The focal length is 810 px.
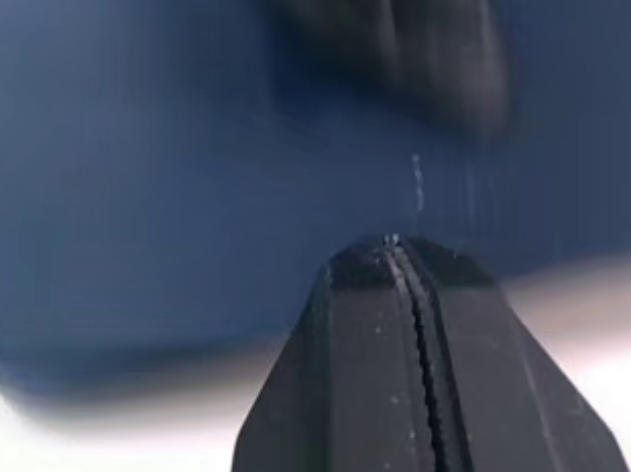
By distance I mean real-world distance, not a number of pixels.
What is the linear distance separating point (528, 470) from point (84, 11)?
8.2cm

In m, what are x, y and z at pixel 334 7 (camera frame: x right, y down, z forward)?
(0.003, -0.030, 0.104)

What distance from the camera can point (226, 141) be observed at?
0.106 m

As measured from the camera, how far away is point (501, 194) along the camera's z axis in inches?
4.37

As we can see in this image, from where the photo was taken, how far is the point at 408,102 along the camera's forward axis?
10.8cm

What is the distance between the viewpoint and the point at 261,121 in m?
0.106

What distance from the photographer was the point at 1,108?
0.107m

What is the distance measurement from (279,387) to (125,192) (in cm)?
4.5

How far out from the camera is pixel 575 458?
2.47 inches

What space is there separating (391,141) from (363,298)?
0.038 meters

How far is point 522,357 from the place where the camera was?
70 mm

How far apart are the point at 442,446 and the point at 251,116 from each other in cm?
5.7

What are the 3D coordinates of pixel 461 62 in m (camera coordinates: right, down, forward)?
(0.020, -0.024, 0.108)

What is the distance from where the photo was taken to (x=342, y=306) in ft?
0.244

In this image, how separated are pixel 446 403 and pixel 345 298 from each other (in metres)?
0.015

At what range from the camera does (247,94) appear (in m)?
0.106

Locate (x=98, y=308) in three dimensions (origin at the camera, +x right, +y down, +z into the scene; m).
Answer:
(-0.028, 0.009, 0.104)
